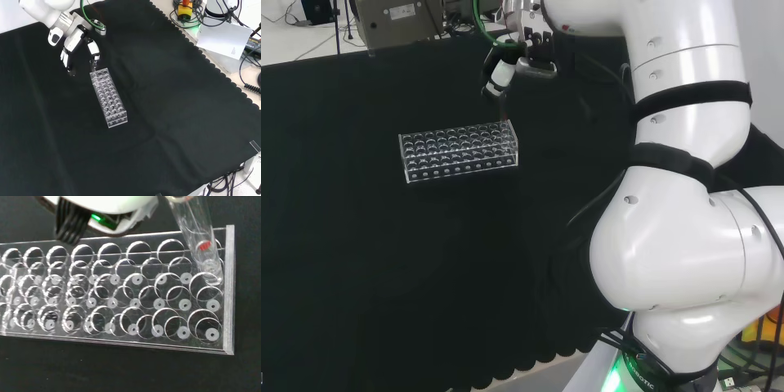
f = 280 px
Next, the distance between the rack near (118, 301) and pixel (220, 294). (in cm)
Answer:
9.7 centimetres
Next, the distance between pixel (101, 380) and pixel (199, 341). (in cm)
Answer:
10.1 centimetres
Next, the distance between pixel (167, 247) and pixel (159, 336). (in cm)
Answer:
8.8 centimetres
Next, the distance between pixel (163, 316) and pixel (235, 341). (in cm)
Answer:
6.5 centimetres
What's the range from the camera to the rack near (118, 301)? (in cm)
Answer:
28.0 centimetres
